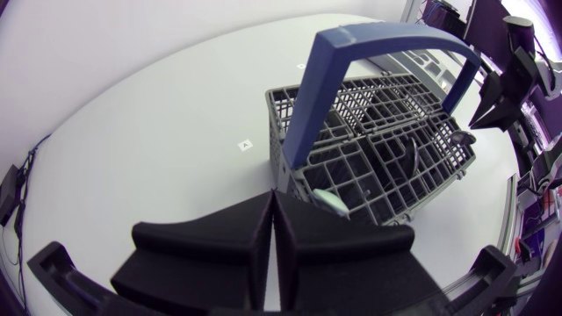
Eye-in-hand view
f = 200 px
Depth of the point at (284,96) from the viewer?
18.7 cm
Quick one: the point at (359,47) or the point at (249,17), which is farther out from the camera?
the point at (249,17)
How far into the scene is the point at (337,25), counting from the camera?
58.2 cm
